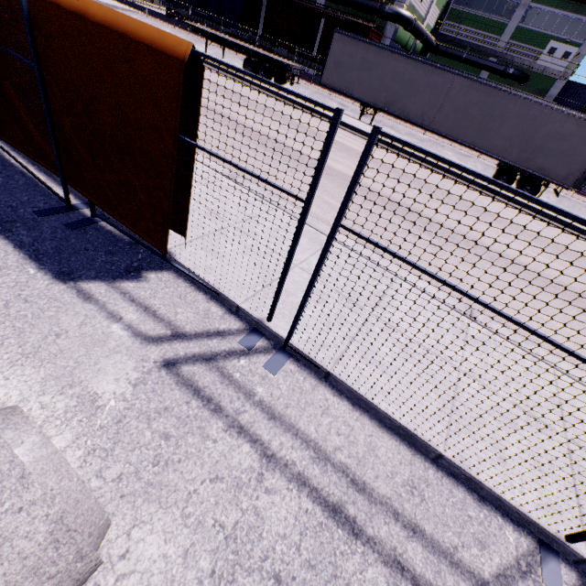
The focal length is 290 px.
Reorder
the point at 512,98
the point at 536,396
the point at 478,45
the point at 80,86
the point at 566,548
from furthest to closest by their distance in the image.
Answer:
1. the point at 478,45
2. the point at 512,98
3. the point at 536,396
4. the point at 80,86
5. the point at 566,548

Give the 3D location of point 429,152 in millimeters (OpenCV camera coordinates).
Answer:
(814, -836, 1742)

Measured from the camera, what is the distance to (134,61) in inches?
95.9

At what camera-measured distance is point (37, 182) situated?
426 cm

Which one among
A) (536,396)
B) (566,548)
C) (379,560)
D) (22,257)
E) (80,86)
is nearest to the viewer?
(379,560)

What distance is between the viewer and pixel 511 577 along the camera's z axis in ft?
7.36

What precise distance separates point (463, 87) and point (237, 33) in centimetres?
2691

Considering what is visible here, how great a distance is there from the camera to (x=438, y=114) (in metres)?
16.1

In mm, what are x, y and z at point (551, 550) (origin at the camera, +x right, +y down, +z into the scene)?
(2174, 2167, 2463)

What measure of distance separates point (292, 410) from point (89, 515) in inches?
65.9

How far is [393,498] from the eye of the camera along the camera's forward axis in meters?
2.43

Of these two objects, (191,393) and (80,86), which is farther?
(80,86)

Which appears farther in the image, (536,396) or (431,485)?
(536,396)

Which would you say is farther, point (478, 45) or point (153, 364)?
point (478, 45)

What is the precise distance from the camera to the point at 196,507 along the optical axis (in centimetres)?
202

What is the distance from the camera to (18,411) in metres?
1.47

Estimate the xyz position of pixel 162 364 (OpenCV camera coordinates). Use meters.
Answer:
(-1.21, 0.67, 2.73)

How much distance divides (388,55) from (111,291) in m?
20.0

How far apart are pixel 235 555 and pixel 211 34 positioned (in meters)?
29.2

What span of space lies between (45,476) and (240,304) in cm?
225

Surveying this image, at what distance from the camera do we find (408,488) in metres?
2.52

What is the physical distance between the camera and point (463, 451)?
9.08ft

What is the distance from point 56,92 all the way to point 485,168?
76.5 feet
